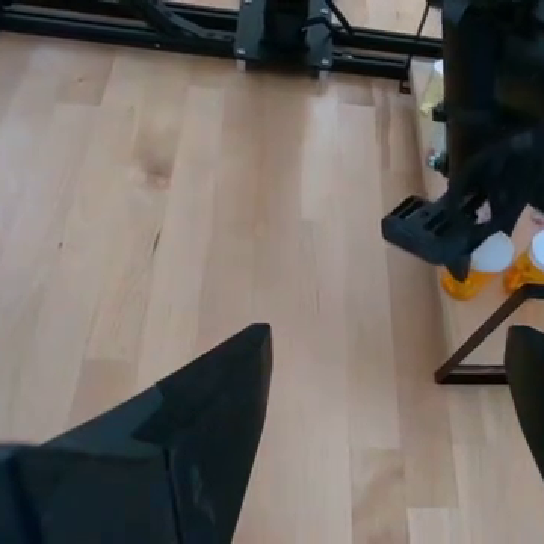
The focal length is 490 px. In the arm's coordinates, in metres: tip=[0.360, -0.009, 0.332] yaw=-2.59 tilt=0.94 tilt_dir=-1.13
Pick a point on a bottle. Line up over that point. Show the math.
Bottle: pixel (491, 257)
Spot straight below the gripper: (291, 516)
Offset right in the image ~ 0.148 m
Offset up in the image ~ 0.186 m
Image right, in the arm's axes = (cos(yaw), sin(yaw)) = (cos(-2.59), sin(-2.59)) = (-0.852, -0.524)
Image up, in the arm's axes = (-sin(yaw), cos(yaw)) = (0.524, -0.852)
Move = offset right * image right + offset up * image up = 0.148 * (-0.852, -0.524) + 0.186 * (0.524, -0.852) = (-0.029, -0.236) m
Goal = tip + move = (0.360, -0.009) + (-0.029, -0.236) = (0.331, -0.245) m
Distance to move = sqrt((-0.029)**2 + (-0.236)**2) = 0.238 m
Lined up to begin with (within 0.02 m)? 0.238 >= 0.02, so no
